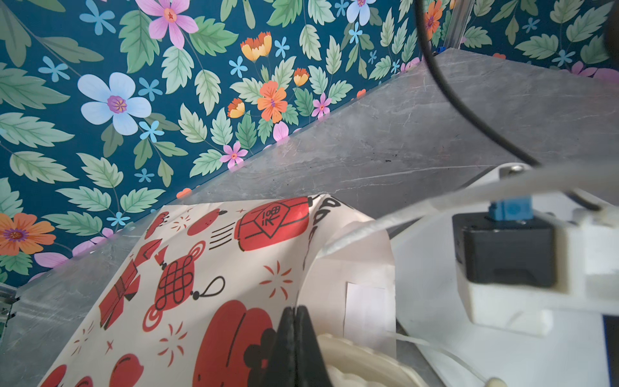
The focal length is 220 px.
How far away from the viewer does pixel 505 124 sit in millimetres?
404

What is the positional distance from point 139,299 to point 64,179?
318 mm

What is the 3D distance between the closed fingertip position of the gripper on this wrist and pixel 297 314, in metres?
0.011

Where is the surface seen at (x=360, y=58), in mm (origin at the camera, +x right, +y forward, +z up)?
(156, 527, 316)

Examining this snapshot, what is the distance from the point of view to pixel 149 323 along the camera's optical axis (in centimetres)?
15.8

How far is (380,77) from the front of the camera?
0.594m

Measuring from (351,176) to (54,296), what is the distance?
0.534 metres

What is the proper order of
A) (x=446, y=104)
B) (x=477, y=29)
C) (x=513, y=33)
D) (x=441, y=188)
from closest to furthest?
(x=441, y=188)
(x=446, y=104)
(x=513, y=33)
(x=477, y=29)

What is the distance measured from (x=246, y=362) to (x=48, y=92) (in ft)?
1.365

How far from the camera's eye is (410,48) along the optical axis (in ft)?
1.947

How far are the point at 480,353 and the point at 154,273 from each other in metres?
0.322

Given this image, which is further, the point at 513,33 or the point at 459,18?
the point at 459,18

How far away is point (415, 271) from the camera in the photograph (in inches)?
10.50

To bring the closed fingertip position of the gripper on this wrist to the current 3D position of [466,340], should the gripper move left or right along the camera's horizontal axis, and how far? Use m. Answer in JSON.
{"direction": "right", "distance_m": 0.177}

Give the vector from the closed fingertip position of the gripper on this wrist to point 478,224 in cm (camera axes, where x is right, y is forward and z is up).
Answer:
(8.7, 0.8, 3.9)

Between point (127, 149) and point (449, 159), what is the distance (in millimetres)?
561

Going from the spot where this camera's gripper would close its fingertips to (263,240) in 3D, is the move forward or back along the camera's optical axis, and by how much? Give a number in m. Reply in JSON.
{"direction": "forward", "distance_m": 0.064}

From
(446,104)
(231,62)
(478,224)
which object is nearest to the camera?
(478,224)

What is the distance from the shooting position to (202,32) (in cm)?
34.4

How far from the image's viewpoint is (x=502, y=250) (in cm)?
9.3

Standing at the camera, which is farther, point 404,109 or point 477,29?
point 477,29

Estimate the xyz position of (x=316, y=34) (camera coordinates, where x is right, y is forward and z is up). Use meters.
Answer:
(0.040, 0.440, 0.310)

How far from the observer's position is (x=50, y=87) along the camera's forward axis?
28.9 cm

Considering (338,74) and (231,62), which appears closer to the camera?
(231,62)

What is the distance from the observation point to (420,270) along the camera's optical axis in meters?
0.267

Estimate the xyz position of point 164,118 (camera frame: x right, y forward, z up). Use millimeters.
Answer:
(-233, 380, 128)

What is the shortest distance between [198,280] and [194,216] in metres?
0.102
